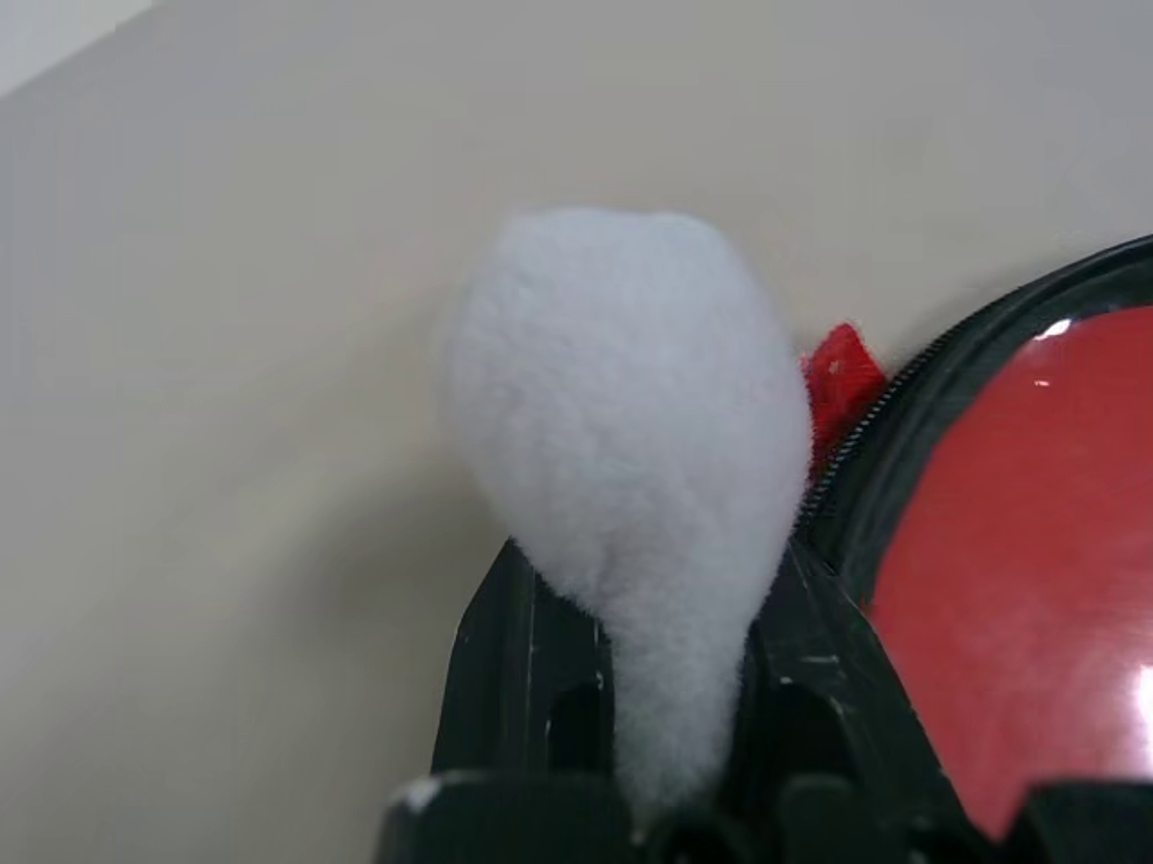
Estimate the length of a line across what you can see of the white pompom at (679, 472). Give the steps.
Physical span ≈ 3.1 cm
Opposite edges: (521, 548), (809, 411)
Span in the image = √((809 − 521)² + (548 − 411)²) = 319 px
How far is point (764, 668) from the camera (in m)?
0.06
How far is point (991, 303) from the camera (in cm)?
13.0
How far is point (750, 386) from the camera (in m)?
0.06
